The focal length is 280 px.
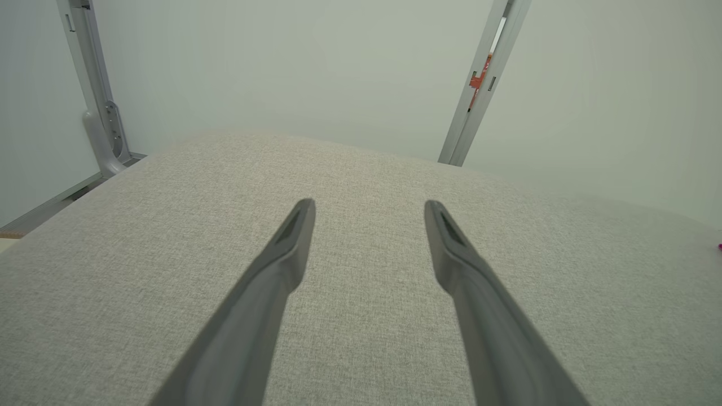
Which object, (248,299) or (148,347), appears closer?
(248,299)

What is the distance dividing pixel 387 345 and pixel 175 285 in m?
0.163

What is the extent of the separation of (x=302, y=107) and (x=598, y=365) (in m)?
0.747

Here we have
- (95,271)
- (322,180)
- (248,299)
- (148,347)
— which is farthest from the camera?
(322,180)

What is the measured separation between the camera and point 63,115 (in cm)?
60.4

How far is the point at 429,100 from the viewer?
2.358 feet

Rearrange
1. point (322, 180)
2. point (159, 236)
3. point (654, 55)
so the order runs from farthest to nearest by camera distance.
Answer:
point (654, 55), point (322, 180), point (159, 236)

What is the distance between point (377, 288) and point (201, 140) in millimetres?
361

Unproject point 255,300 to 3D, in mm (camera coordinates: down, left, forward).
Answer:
(26, 25, 67)

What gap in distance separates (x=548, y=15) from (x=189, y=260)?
0.822 m

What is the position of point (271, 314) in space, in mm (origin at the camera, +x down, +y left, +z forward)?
(30, 22, 69)

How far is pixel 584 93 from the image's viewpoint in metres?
0.679

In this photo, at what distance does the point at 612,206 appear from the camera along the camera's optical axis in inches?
18.56

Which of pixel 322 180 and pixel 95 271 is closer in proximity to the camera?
pixel 95 271

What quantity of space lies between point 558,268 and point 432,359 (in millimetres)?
187

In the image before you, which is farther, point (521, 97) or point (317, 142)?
point (521, 97)

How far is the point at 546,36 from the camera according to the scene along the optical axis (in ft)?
2.048

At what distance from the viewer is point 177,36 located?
0.678 metres

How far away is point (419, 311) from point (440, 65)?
2.073ft

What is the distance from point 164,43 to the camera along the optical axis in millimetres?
688

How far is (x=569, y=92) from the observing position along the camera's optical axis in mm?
681

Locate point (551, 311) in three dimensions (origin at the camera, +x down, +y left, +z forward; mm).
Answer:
(104, -169, 239)

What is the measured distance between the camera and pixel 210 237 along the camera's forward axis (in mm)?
245
